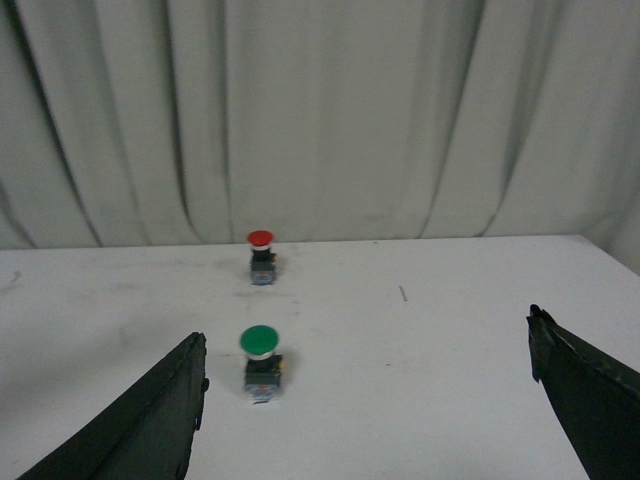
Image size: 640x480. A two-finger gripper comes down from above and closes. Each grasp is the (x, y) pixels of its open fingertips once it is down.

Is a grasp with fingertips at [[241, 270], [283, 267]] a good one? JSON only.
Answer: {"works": false, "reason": "misses"}

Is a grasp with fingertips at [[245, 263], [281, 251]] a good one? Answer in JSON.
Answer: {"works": true}

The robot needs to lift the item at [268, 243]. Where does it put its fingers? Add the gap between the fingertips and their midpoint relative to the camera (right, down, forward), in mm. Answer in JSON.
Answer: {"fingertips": [[241, 256], [280, 253]], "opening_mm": 57, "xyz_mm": [-87, 14, 583]}

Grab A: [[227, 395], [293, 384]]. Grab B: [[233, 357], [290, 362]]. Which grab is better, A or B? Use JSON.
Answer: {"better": "B", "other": "misses"}

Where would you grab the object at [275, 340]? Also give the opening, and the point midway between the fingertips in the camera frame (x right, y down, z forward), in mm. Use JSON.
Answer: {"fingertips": [[232, 357], [291, 362]], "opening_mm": 59, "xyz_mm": [-59, 115, 397]}

